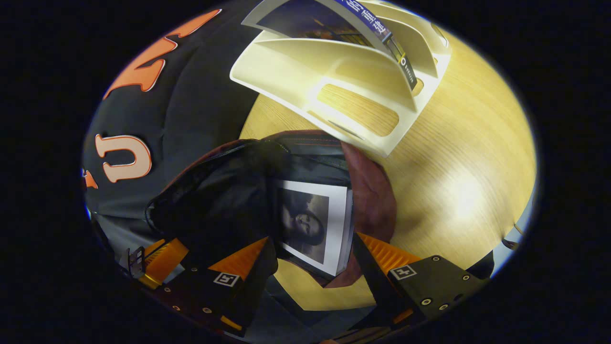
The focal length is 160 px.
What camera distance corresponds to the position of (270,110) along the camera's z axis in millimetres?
421

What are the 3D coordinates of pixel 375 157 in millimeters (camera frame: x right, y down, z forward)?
(113, -34, 229)

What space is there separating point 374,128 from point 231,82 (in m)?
0.440

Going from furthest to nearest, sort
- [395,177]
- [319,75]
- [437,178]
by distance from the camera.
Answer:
[319,75] > [395,177] > [437,178]

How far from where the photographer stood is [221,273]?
65 millimetres

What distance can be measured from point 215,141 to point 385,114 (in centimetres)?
54.4

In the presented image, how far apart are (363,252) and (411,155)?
17.2cm

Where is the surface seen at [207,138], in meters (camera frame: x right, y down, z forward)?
(-0.349, -0.150, 0.445)

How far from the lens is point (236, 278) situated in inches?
2.45

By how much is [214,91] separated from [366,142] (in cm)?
44.6

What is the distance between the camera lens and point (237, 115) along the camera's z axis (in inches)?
19.30

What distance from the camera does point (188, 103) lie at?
0.296 meters

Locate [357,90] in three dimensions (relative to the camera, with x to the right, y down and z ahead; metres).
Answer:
(0.091, -0.173, 0.222)

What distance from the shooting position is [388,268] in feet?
0.234

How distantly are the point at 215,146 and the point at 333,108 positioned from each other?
18.30 inches

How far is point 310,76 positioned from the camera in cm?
24.3

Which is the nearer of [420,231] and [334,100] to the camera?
[420,231]

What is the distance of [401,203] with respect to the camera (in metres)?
0.197

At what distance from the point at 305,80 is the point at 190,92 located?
1.088 feet

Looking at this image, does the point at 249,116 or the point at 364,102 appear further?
the point at 249,116

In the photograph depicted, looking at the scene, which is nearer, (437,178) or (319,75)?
(437,178)

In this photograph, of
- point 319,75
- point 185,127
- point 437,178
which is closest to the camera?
point 437,178

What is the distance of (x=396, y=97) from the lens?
182 mm
